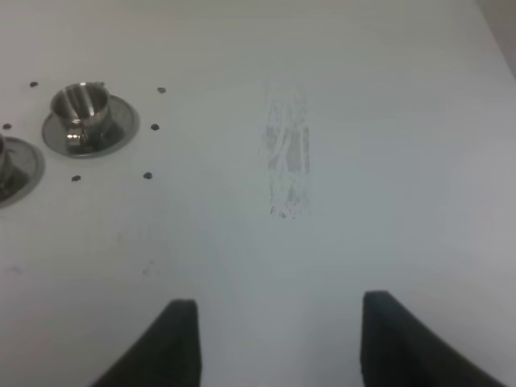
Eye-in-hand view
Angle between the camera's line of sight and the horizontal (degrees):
50
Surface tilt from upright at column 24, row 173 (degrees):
69
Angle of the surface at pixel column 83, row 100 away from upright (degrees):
47
